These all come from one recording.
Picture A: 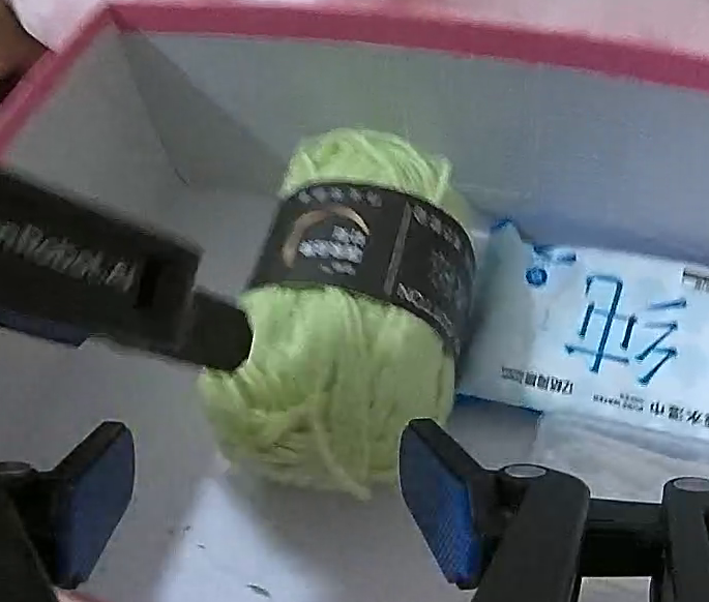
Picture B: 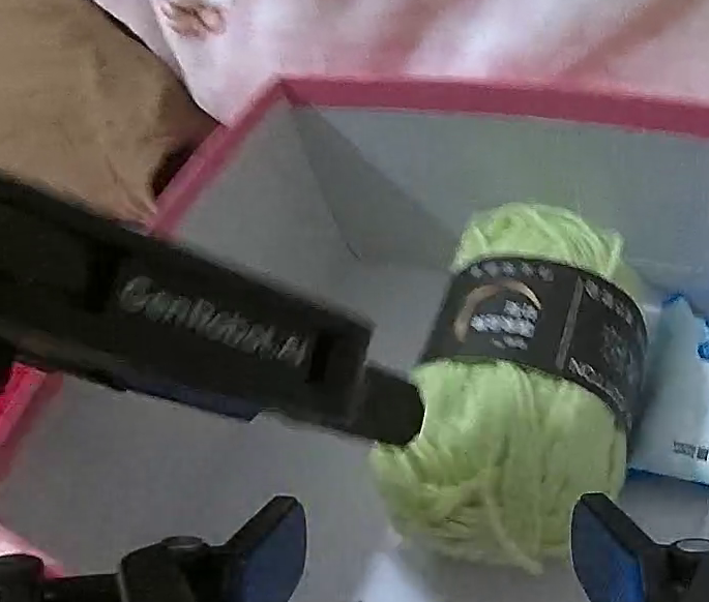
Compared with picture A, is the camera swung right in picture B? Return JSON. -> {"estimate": "no"}
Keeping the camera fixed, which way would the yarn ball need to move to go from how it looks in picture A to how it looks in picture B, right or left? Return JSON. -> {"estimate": "right"}
